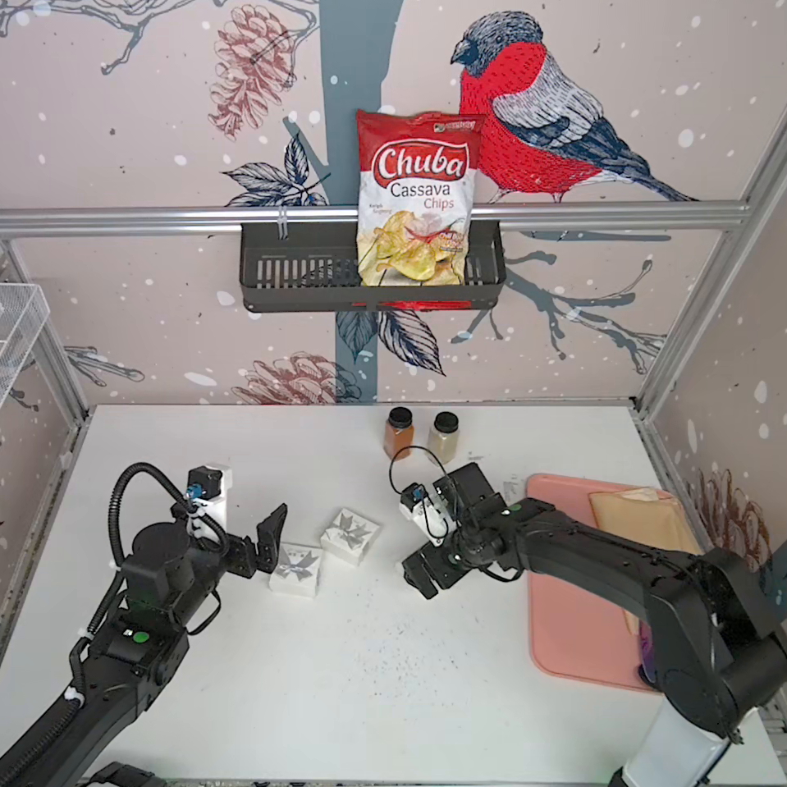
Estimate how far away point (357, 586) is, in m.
0.970
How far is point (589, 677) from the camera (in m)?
0.862
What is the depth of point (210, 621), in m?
0.718
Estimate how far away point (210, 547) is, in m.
0.694
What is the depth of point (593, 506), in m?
1.056
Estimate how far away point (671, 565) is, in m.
0.524
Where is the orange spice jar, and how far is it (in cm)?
(399, 427), 108.1 cm
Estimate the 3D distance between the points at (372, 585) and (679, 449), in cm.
68.2
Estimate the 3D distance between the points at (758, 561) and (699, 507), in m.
0.172
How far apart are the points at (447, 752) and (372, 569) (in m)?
0.298
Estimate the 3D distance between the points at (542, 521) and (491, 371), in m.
0.602
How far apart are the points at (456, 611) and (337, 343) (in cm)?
55.1
